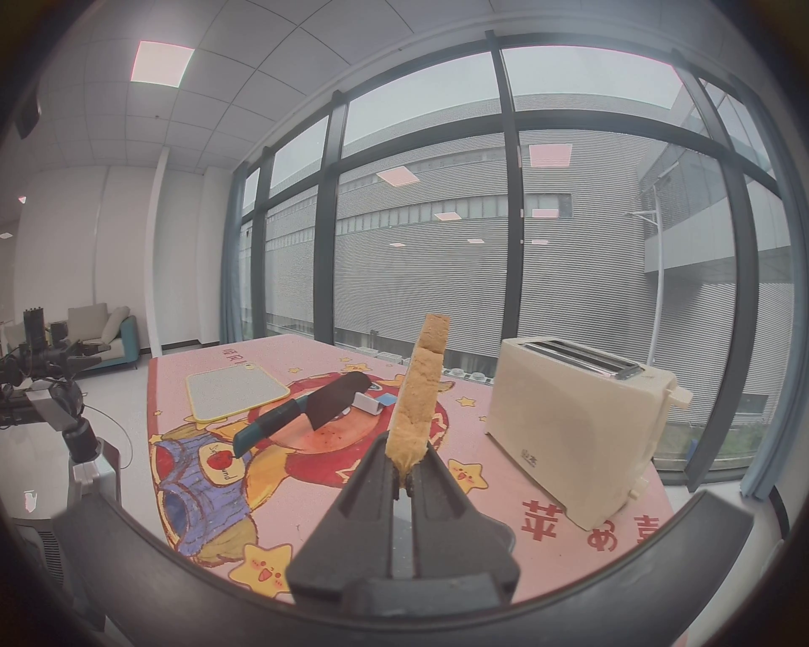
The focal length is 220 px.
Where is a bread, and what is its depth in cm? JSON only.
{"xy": [419, 397], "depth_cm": 8.2}
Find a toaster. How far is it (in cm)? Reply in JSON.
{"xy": [578, 421], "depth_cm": 17.2}
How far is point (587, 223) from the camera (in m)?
0.837
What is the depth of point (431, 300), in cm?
138.3
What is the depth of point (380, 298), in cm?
160.3
